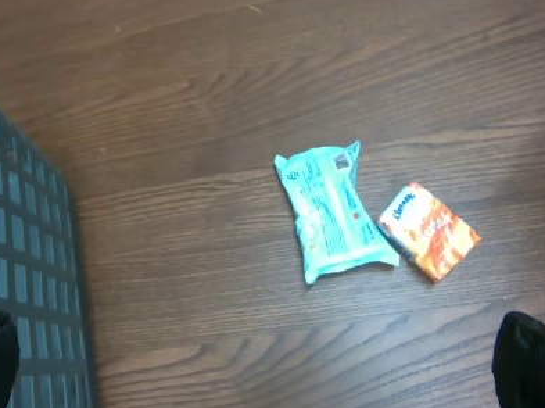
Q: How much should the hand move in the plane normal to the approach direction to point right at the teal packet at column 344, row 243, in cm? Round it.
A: 8 cm right and 15 cm down
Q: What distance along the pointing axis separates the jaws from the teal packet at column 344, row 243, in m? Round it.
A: 0.26 m
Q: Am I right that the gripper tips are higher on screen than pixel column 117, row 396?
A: yes
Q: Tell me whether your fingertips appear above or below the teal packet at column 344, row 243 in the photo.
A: below
